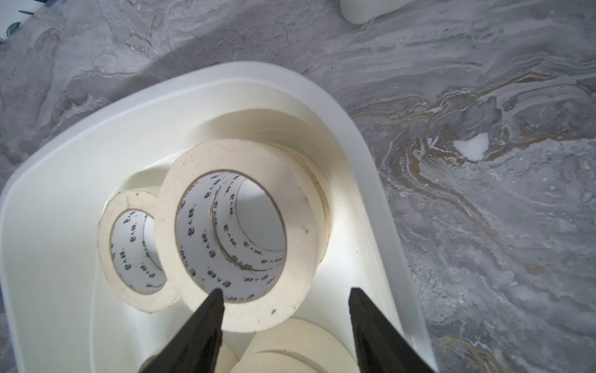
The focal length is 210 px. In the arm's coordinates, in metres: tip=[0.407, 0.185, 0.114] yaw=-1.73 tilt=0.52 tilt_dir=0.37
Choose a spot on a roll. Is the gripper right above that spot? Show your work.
Roll: at (127, 250)
Where the gripper would land: (301, 278)
Gap right in the picture ≈ -0.212 m
Gap up in the picture ≈ -0.023 m (as if seen from straight overhead; perspective puts the point's pixel above the landing spot)
Picture right, in the arm's axes = (cos(yaw), sin(yaw)) = (cos(-1.73), sin(-1.73)) = (-0.159, -0.987)
Picture up, in the arm's axes = (-sin(yaw), cos(yaw)) = (0.987, -0.159)
Move = gap right · picture right + gap up · picture up = -0.212 · (-0.159, -0.987) + (-0.023) · (0.987, -0.159) = (0.011, 0.213) m
New position = tip + move = (0.407, 0.185) + (0.011, 0.213) = (0.418, 0.398) m
Length of the move = √(0.011² + 0.213²) = 0.213 m
Lined up (within 0.02 m)? 0.213 ≥ 0.02, so no
